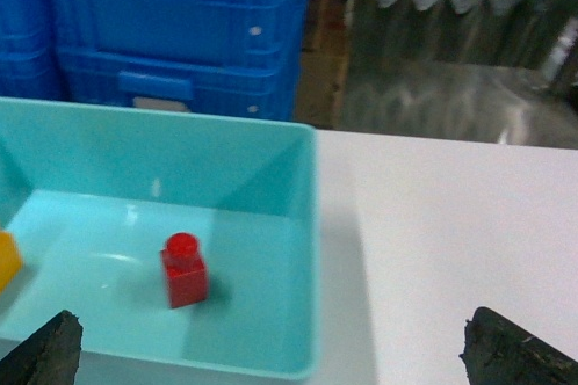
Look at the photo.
1. With fingers that open to 1cm, is the small glossy red plastic block at x=186, y=271 narrow enough for the gripper to close around it? Yes or no?
No.
2. To sit in the horizontal centre of the image, should the small glossy red plastic block at x=186, y=271 move right or left?
right
